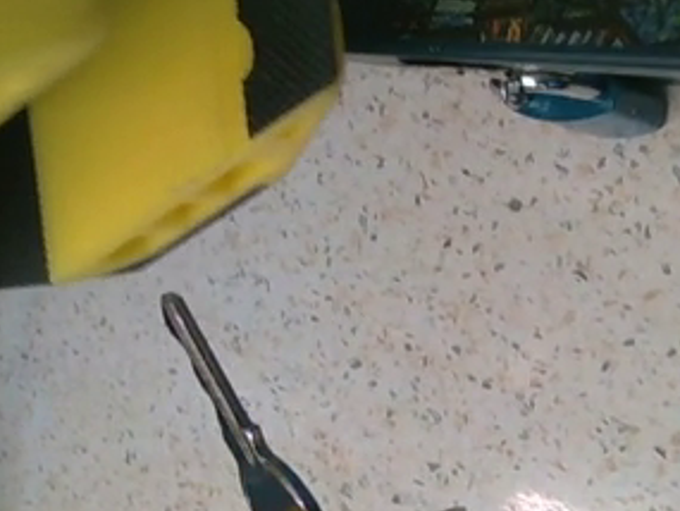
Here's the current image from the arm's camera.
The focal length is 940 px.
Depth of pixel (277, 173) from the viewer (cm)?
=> 14.9 cm.
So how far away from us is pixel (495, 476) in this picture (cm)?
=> 24.3 cm.
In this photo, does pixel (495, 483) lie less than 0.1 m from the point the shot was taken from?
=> No.
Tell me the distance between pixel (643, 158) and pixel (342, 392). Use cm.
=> 11.4 cm.
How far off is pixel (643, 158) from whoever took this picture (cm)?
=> 21.2 cm.
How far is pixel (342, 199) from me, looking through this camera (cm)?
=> 27.7 cm.
